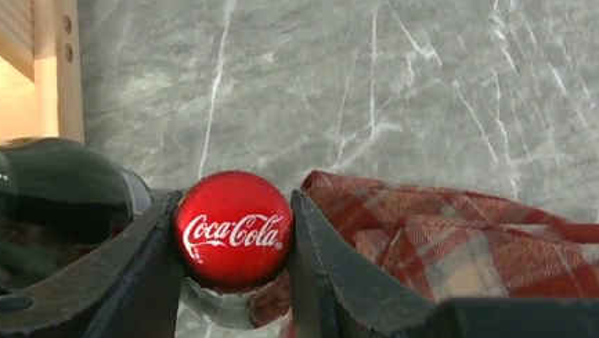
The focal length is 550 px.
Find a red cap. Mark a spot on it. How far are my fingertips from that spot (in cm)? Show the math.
Where the fingertips would meet: at (236, 207), depth ≈ 14.9 cm
Red cap: at (234, 219), depth ≈ 12.2 cm
Forward = object depth - fingertip depth = 12.2 - 14.9 = -2.7 cm
Right of the fingertips ≈ 0.1 cm
Down from the fingertips ≈ -0.1 cm
Distance = sqrt(forward^2 + right^2 + down^2) = sqrt((-2.7)^2 + 0.1^2 + (-0.1)^2) = 2.7 cm
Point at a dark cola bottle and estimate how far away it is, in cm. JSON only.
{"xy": [18, 208], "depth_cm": 15.1}
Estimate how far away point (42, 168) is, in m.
0.17
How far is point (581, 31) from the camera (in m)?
0.41
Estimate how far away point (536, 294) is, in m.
0.33
